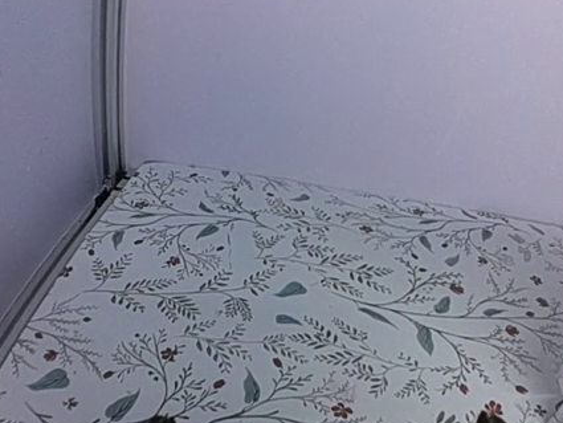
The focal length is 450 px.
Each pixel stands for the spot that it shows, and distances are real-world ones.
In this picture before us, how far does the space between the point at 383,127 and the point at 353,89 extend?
6.3 cm

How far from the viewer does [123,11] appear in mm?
488

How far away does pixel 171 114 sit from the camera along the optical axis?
56.2 centimetres

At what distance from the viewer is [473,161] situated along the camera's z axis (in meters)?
0.55

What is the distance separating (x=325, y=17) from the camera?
479mm

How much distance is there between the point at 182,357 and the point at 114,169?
1.108ft

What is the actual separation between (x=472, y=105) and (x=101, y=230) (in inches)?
17.87

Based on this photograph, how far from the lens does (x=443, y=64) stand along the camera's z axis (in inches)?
19.26

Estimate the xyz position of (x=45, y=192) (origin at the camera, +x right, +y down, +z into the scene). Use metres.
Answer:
(-0.262, -0.020, 0.456)

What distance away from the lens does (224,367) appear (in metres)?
0.33

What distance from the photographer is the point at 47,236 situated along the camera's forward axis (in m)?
0.47

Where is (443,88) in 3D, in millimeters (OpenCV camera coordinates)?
(192, -149, 504)

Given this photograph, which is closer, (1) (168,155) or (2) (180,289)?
(2) (180,289)

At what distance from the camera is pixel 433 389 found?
0.33 m

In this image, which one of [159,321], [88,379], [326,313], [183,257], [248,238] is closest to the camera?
[88,379]

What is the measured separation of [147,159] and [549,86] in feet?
1.76

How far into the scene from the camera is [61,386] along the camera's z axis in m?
0.29

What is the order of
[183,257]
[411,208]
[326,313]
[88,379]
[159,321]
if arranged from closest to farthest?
[88,379] → [159,321] → [326,313] → [183,257] → [411,208]

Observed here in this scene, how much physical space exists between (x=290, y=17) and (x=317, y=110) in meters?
0.12

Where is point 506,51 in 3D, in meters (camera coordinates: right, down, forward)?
(0.265, -0.193, 0.468)

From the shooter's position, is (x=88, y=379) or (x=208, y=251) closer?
(x=88, y=379)

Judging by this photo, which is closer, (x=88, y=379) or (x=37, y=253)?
(x=88, y=379)

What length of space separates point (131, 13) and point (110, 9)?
29 mm
